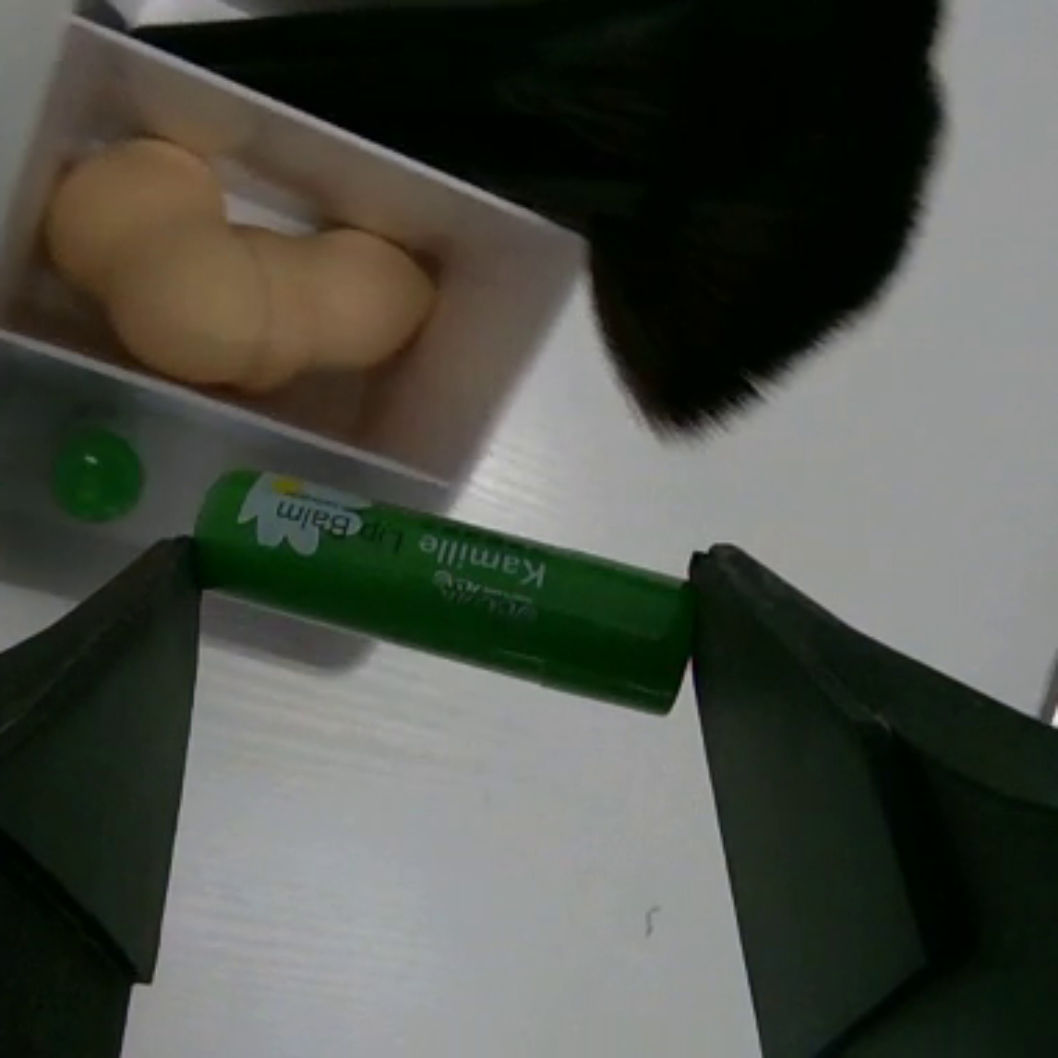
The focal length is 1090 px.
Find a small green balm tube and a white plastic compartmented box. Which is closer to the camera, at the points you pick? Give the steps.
Small green balm tube: pixel (444, 583), depth: about 13.8 cm
White plastic compartmented box: pixel (497, 353), depth: about 21.5 cm
Comparison: 13.8 < 21.5
Closer to the camera: small green balm tube
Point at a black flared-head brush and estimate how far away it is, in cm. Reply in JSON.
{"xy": [768, 145], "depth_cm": 15.5}
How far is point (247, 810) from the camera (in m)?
0.296
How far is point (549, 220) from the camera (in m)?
0.188
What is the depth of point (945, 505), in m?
0.362
